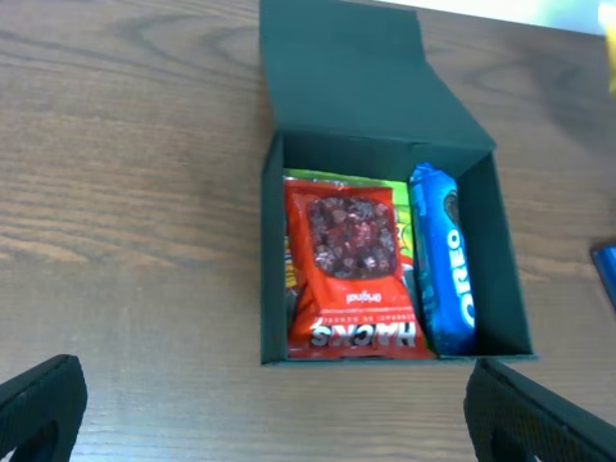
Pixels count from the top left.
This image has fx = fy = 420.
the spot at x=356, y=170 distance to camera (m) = 0.402
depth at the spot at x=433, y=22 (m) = 0.537
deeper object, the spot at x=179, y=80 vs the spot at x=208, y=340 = spot at x=179, y=80
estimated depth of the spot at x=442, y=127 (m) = 0.385
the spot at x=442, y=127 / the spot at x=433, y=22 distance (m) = 0.231
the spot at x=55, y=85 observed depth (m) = 0.382
